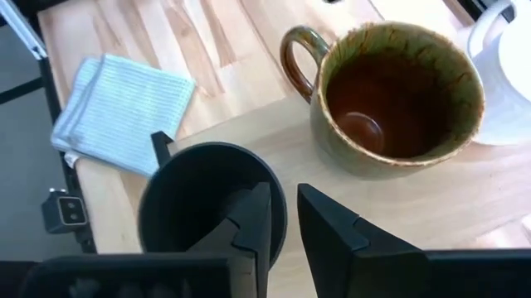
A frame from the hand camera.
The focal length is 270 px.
Which of the brown mug @ x=393, y=96 or the glazed mug @ x=404, y=37 would a wiper moving upward from the image's bottom border reach sooner?
=> the brown mug
If a laser dot intended for the handle @ x=301, y=36 fell on the glazed mug @ x=404, y=37, would the dot be off to the right or left of where it should be?
=> right
After flipping this image so top swaps with bottom, is the brown mug @ x=393, y=96 on the right or left?
=> right
Does a rightward nudge carry the glazed mug @ x=404, y=37 toward the centre or away from the centre of the image?
=> away from the centre
Pulling a string tight with the brown mug @ x=393, y=96 as the anchor and the white mug @ x=502, y=60 as the far end, which way does it stretch in the image, left or right?
=> right
After rotating the image 180 degrees, would the glazed mug @ x=404, y=37 be shown higher than the brown mug @ x=393, y=96?
=> no
